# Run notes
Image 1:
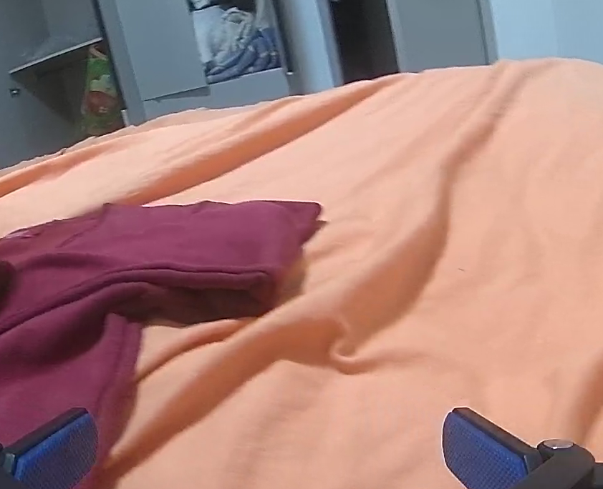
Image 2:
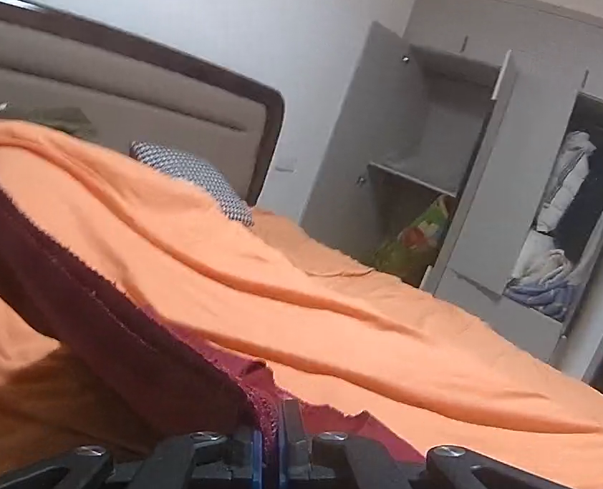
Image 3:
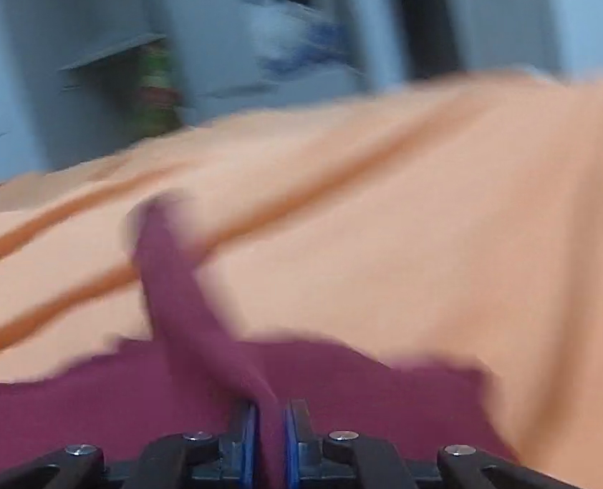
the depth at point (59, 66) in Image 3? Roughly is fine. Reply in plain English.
Point (59, 66) in Image 3 has a depth from the camera of 2.9 metres.
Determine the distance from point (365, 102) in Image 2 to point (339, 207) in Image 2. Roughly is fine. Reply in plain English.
Between point (365, 102) in Image 2 and point (339, 207) in Image 2, the distance is 0.7 metres.
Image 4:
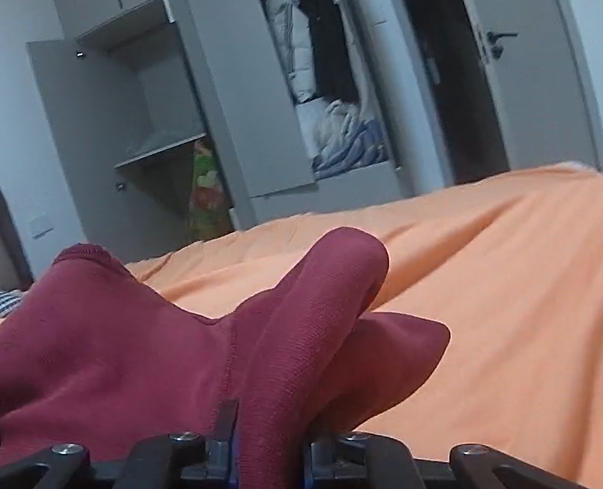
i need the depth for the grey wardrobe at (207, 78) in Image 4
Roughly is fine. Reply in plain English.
The camera's distance to the grey wardrobe at (207, 78) in Image 4 comes out to 2.7 metres.
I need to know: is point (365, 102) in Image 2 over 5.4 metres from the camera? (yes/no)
no
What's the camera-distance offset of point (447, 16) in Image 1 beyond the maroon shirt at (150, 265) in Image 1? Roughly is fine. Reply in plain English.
The extra depth of point (447, 16) in Image 1 over the maroon shirt at (150, 265) in Image 1 is 2.1 metres.
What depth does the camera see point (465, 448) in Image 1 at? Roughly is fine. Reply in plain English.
Relative to the camera, point (465, 448) in Image 1 sits at a depth of 0.1 metres.
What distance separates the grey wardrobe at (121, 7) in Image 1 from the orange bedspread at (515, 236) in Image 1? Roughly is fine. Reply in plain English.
The distance of the grey wardrobe at (121, 7) in Image 1 from the orange bedspread at (515, 236) in Image 1 is about 2.9 metres.
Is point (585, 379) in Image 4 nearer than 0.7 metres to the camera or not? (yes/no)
yes
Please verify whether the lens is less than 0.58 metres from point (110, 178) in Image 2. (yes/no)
no
